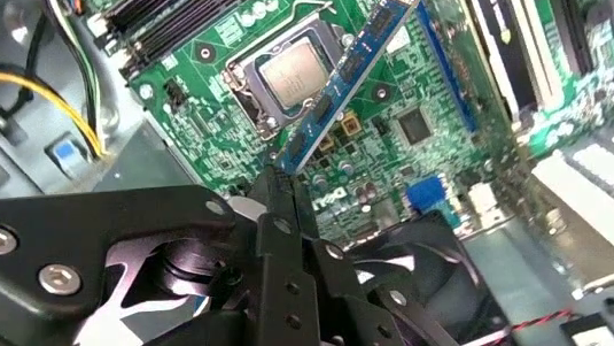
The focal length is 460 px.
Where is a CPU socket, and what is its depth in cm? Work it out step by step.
Pixel: (276, 76)
Endpoints: (241, 105), (344, 32)
Apparent size = √((344 − 241)² + (105 − 32)²) = 126 px
Physical size ≈ 7.1 cm
Depth = focal length × physical size / apparent size = 460 × 7.1 / 126 = 25.9 cm
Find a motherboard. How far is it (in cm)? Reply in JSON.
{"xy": [227, 44], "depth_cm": 25.9}
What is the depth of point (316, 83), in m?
0.26
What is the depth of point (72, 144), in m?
0.31
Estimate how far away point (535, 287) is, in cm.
21.4
